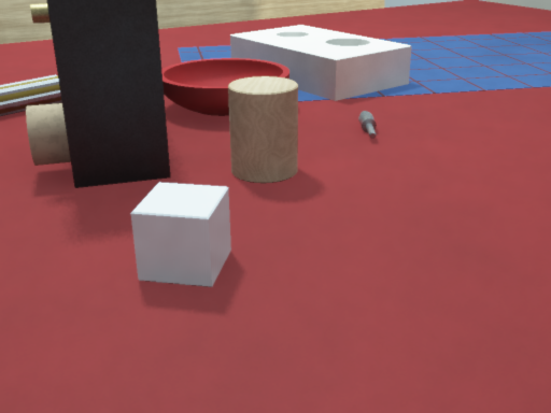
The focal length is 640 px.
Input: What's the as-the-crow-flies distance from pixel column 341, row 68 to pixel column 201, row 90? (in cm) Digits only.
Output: 11
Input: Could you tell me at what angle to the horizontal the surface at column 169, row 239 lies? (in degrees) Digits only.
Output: 90
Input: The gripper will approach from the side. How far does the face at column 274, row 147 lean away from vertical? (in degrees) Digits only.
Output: 0
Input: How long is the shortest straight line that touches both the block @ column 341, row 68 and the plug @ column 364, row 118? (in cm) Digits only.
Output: 5
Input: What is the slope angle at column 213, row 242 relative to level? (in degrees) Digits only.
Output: 89
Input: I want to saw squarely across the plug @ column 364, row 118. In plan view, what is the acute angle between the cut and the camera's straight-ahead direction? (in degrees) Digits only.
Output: 89
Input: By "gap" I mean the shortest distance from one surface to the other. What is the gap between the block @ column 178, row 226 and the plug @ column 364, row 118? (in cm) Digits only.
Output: 15
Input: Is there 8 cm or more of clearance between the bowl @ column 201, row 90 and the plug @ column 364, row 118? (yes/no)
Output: No
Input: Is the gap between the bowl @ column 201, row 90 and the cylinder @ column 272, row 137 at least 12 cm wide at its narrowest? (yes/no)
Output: No
